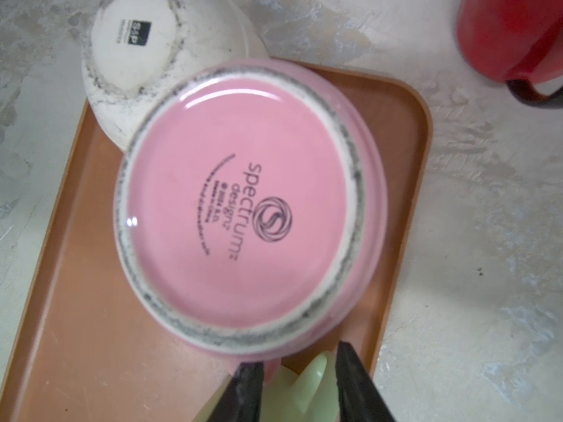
Q: Gripper-to-red mug located at x=528, y=33 alignment offset, please. Roughly is fine.
A: Right: 0.12 meters / up: 0.10 meters
Q: How far must the end effector move forward until its tips are level with the red mug located at x=528, y=33? Roughly is fine.
A: 0.09 meters
